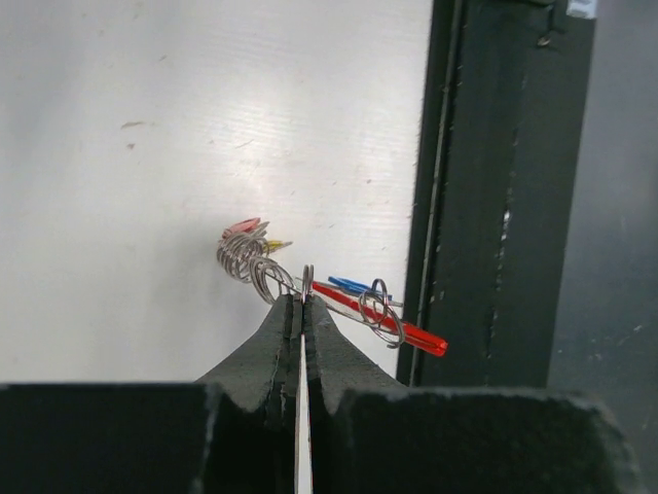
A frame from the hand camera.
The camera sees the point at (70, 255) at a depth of 0.328 m.
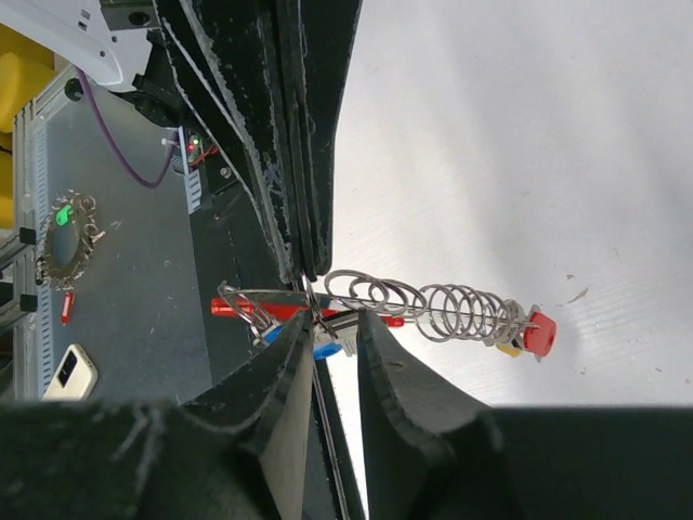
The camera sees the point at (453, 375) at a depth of 0.398 m.
